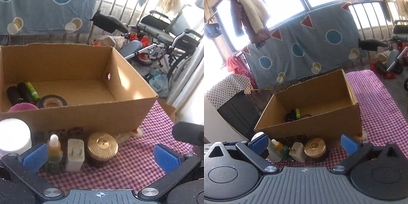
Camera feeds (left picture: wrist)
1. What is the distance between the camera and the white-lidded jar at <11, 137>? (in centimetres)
about 16.9 cm
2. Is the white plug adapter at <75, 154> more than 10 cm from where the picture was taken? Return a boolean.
true
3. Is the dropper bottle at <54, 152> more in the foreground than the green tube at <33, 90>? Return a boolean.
true
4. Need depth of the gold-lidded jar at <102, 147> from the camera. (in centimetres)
about 26.8 cm
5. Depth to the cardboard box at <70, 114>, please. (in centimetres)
about 23.9 cm
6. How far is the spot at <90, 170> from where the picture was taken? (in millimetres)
about 274 mm
